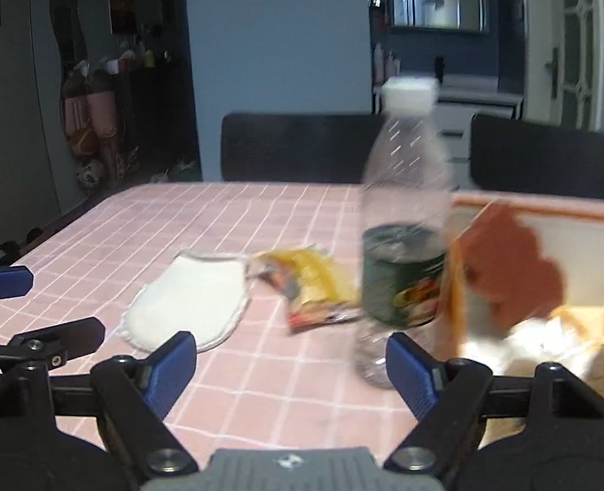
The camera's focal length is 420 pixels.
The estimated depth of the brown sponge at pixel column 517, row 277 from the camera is 328 mm.
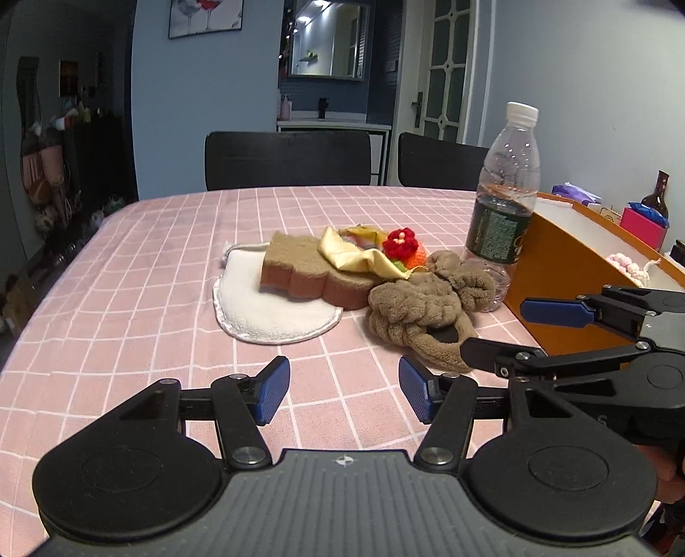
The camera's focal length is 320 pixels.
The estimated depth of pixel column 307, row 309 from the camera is 310 mm.
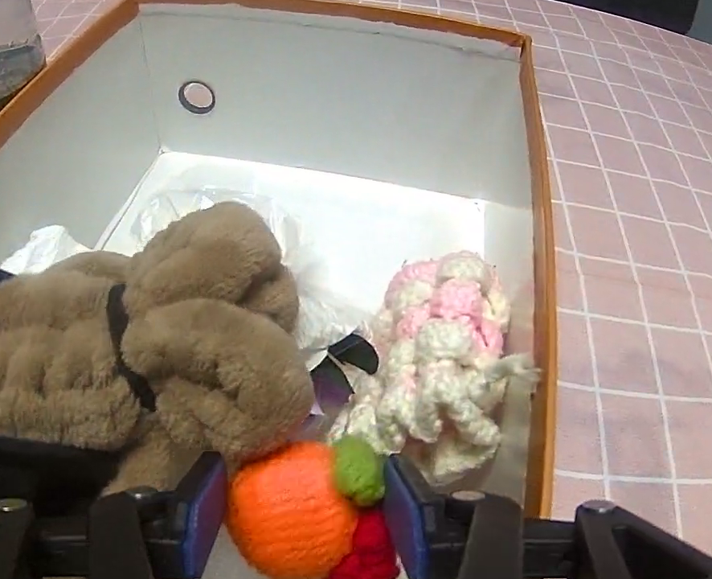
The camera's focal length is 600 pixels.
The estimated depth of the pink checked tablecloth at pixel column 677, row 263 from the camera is 345 mm.
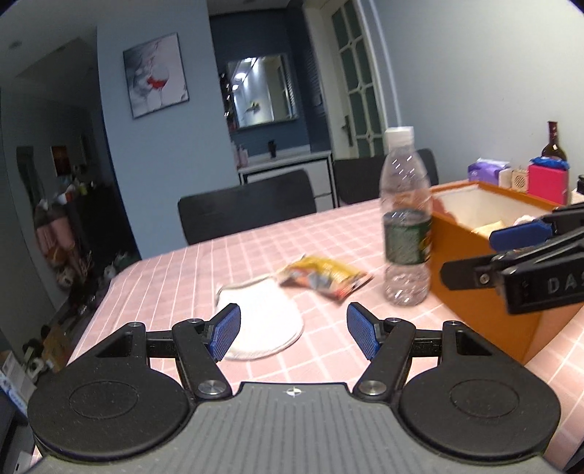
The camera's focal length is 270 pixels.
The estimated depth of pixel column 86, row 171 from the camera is 2942 mm.
